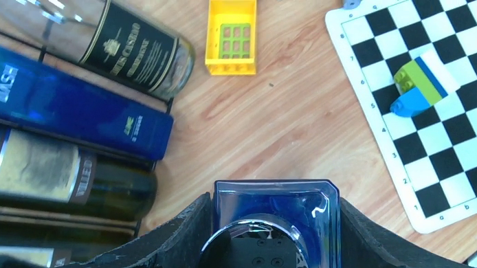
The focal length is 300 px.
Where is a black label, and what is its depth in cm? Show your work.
Pixel: (132, 49)
Edge pixels: (119, 78), (144, 21)
Size in pixels = √((144 − 119)² + (78 − 21)²) = 62 px
Actual size ≈ 6.9 cm
Distance = focal length × actual size ÷ size in pixels = 300 × 6.9 ÷ 62 = 33.4 cm
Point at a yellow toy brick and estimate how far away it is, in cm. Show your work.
Pixel: (229, 56)
Edge pixels: (207, 37), (255, 37)
Size in pixels = 255 − 207 = 48 px
Actual size ≈ 6.7 cm
Distance = focal length × actual size ÷ size in pixels = 300 × 6.7 ÷ 48 = 41.9 cm
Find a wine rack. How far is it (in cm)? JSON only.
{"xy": [53, 219], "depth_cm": 30.6}
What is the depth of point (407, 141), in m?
0.40
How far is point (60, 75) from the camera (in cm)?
28.3
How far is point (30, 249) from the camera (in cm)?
27.1
